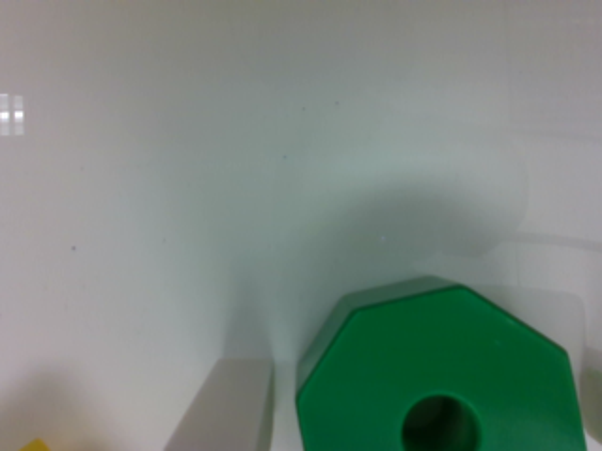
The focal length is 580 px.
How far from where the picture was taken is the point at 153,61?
153mm

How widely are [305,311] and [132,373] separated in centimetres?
4.8

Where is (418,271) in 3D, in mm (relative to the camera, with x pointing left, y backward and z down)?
(-31, -152, 13)

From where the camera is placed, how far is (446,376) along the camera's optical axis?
0.124 meters

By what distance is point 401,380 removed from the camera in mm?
124

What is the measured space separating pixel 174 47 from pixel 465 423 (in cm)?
11.8

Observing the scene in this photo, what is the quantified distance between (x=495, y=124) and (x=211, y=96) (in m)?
0.075

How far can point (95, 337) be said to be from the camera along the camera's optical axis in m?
0.153

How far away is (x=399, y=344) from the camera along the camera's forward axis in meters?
0.124

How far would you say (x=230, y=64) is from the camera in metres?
0.153

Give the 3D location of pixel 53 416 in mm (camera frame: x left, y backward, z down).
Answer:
(65, -153, 50)

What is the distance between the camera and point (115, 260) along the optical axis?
15.3 cm

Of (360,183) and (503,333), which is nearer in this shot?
(503,333)

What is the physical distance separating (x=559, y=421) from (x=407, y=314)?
0.040 metres

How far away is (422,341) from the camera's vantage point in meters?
0.124

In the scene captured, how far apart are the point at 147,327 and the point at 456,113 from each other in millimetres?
99

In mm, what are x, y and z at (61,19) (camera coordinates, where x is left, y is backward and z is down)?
(64, -153, -54)

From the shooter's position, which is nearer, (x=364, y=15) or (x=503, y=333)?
(x=503, y=333)

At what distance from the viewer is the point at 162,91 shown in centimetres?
15.3
